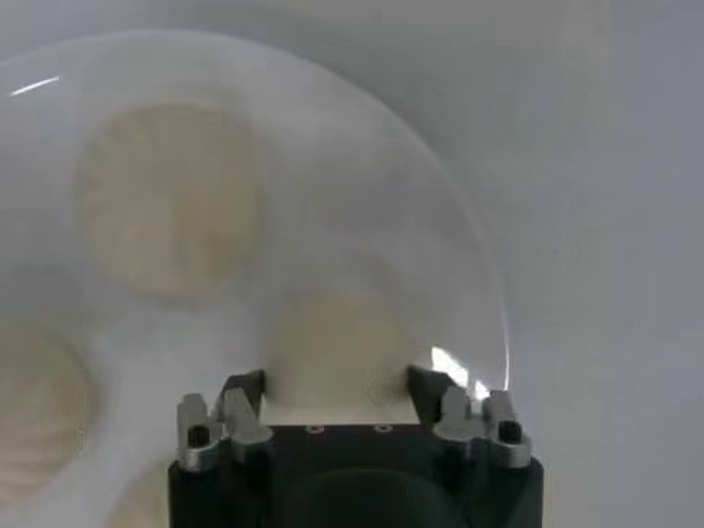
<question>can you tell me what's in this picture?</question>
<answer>a blurry view from above of a black and silver gripper over a clear or whitish round dish with several pale, round, bun-like things.</answer>
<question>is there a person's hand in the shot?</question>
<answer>no, there isn't one</answer>
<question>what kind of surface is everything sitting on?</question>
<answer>it's a plain, pale grey-white surface.</answer>
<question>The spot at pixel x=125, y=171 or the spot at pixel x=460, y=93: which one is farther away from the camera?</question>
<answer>The farther one is the spot at pixel x=460, y=93.</answer>
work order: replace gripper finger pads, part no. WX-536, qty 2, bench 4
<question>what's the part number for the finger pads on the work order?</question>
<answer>WX-536</answer>
